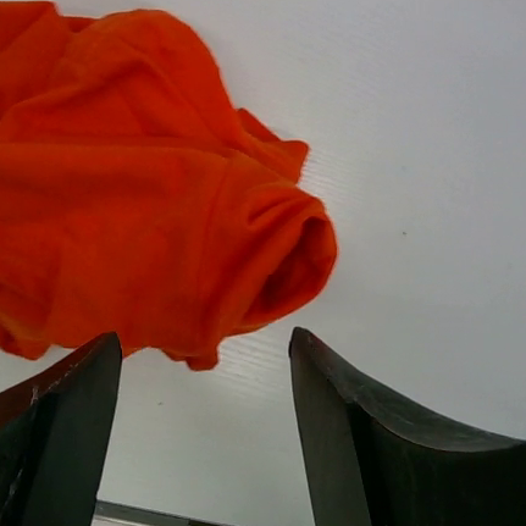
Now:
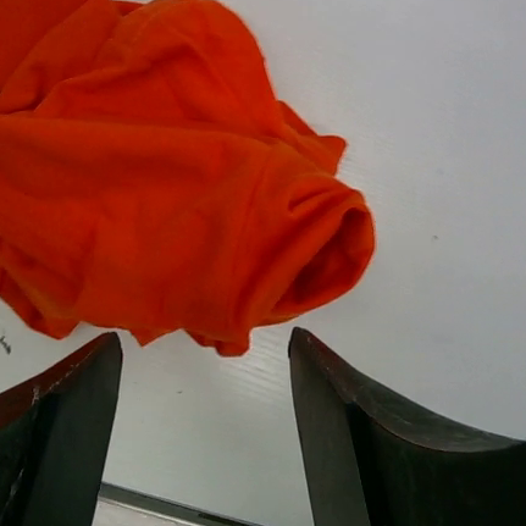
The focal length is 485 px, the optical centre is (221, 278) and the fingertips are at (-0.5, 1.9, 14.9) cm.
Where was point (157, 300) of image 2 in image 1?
[125, 318]
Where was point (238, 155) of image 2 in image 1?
[196, 170]
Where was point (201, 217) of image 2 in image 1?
[163, 234]
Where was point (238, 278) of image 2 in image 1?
[203, 293]
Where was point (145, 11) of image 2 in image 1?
[97, 28]
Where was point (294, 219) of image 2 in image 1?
[254, 231]
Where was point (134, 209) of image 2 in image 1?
[97, 229]
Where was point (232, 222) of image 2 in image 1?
[193, 237]
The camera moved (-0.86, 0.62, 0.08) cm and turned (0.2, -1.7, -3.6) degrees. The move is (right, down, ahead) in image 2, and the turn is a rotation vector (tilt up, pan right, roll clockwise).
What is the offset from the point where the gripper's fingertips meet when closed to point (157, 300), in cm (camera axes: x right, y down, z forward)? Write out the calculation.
Match in image 1: (125, 318)
Lens distortion: small
Corrected for the turn = (125, 318) rotated by (-0.2, 1.7, 3.6) degrees = (137, 314)
Disparity in x = 137 − 157 = -20 px
Pixels from centre = 137 − 221 = -84 px
Depth = (focal length × move right − pixels from centre × move ahead) ÷ disparity = (485 × (-0.86) − (-84) × 0.08) ÷ (-20) = (-417.1 − (-6.72)) ÷ (-20) = -410.38 ÷ (-20) = 20.5 cm
Right of the camera = (x − centre x) × depth ÷ focal length = (157 − 221) × 20.5 ÷ 485 = -2.7 cm
Down from the camera = (y − centre y) × depth ÷ focal length = (300 − 278) × 20.5 ÷ 485 = 0.9 cm
From the fingertips = (right, down, depth) − fingertips = (-2.7, 0.9, 20.5) − (-0.5, 1.9, 14.9) = (-2.2, -1.0, 5.6) cm
Would the fingertips close on that exact spot? no
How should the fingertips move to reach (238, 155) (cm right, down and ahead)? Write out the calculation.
Match in image 1: (196, 170)
Lens distortion: small
Corrected for the turn = (196, 170) rotated by (-0.2, 1.7, 3.6) degrees = (217, 171)
Disparity in x = 217 − 238 = -21 px
Pixels from centre = 217 − 221 = -4 px
Depth = (focal length × move right − pixels from centre × move ahead) ÷ disparity = (485 × (-0.86) − (-4) × 0.08) ÷ (-21) = (-417.1 − (-0.32)) ÷ (-21) = -416.78 ÷ (-21) = 19.8 cm
Right of the camera = (x − centre x) × depth ÷ focal length = (238 − 221) × 19.8 ÷ 485 = 0.7 cm
Down from the camera = (y − centre y) × depth ÷ focal length = (155 − 278) × 19.8 ÷ 485 = -5.0 cm
From the fingertips = (right, down, depth) − fingertips = (0.7, -5.0, 19.8) − (-0.5, 1.9, 14.9) = (1.2, -6.9, 4.9) cm
Would the fingertips close on that exact spot? no
